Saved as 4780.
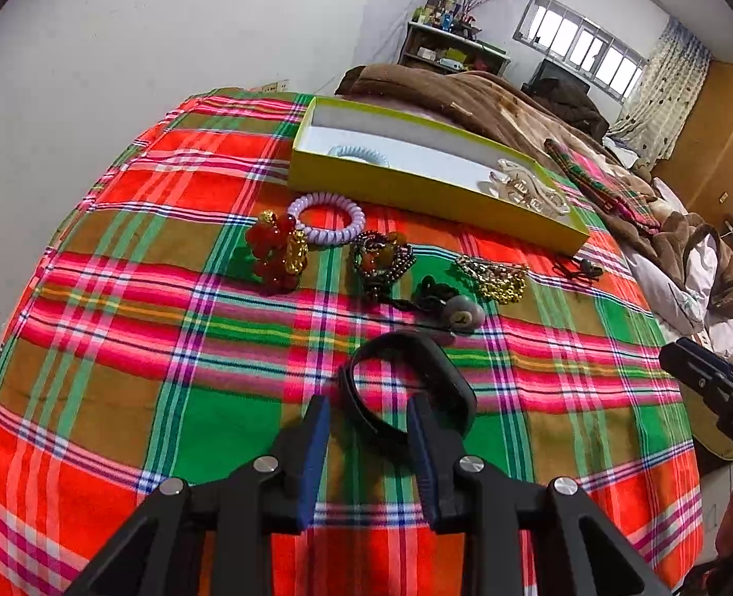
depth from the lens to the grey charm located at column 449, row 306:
16.3 cm
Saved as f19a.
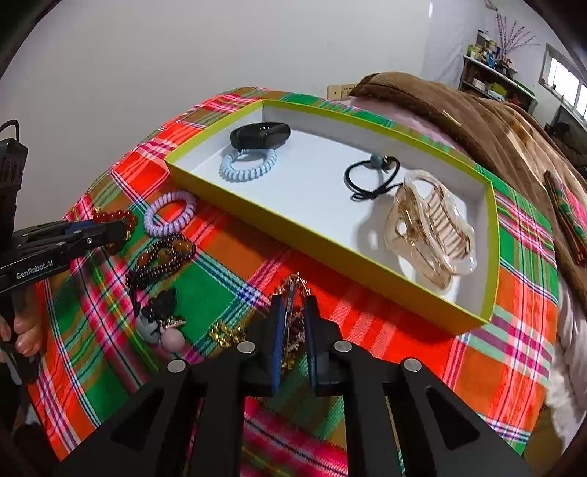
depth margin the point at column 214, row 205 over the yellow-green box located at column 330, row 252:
5.3 cm
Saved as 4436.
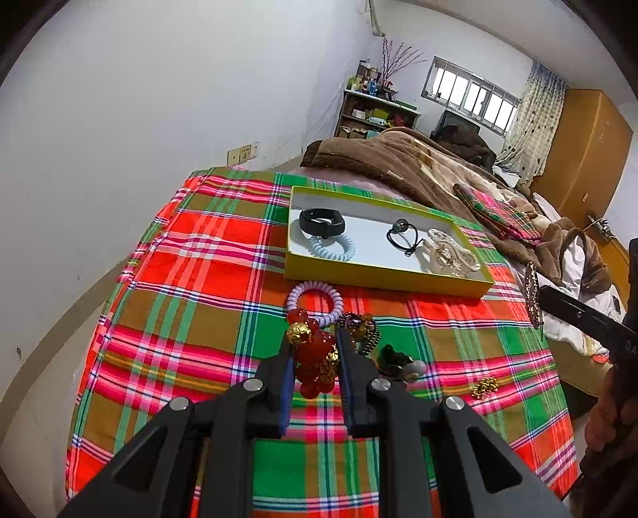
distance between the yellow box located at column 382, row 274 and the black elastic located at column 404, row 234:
14.4 cm
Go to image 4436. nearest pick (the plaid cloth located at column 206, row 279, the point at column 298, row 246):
The plaid cloth located at column 206, row 279
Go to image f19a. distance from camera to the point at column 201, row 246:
15.9 cm
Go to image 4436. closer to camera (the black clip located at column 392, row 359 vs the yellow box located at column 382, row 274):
The black clip
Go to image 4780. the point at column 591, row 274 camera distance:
25.4 cm
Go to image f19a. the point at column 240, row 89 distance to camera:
34.9 cm
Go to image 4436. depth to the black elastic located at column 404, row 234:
35.3 cm
